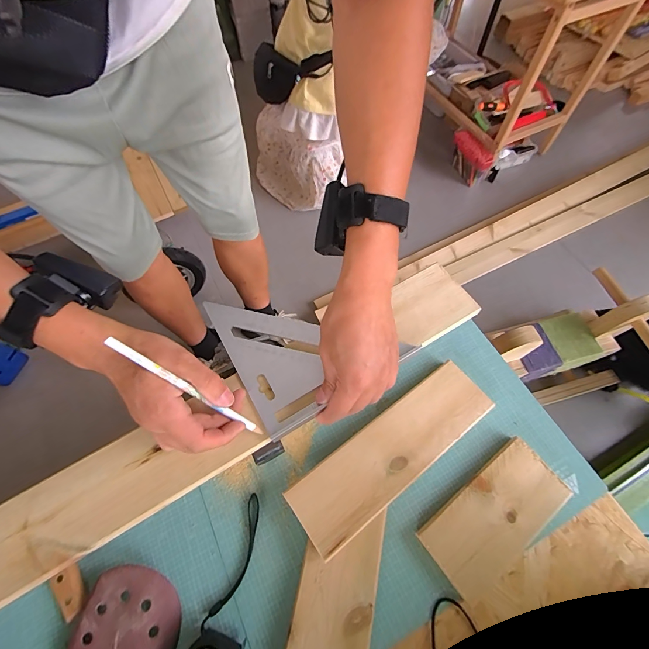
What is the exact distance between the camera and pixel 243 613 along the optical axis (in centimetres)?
36.6

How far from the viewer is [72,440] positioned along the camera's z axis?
101.2cm

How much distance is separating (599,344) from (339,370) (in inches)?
33.63

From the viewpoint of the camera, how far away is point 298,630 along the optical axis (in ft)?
1.14

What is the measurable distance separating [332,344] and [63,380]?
1.17 meters

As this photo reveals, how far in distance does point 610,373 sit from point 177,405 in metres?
1.12

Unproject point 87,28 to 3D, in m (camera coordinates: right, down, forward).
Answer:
(-0.235, -0.293, 0.334)

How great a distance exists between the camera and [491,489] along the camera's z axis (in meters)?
0.40

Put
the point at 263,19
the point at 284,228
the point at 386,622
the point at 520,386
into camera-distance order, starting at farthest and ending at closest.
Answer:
the point at 263,19 > the point at 284,228 > the point at 520,386 > the point at 386,622

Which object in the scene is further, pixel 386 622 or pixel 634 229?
pixel 634 229

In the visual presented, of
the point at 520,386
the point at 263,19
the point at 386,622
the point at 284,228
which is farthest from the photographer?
the point at 263,19

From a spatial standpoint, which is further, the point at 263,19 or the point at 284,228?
the point at 263,19

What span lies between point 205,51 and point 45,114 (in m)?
0.21

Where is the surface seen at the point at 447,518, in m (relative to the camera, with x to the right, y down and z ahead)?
(0.144, 0.228, 0.395)

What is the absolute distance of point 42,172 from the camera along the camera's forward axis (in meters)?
0.43

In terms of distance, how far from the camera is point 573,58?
5.297 feet

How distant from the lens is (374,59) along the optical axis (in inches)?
10.29

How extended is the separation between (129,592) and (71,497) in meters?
0.13

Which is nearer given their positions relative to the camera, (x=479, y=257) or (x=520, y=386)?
(x=520, y=386)

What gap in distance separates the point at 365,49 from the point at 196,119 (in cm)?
32.1

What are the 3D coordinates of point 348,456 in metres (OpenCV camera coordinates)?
(0.029, 0.161, 0.412)

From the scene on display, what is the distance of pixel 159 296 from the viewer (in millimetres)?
735

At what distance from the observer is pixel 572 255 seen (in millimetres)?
1276
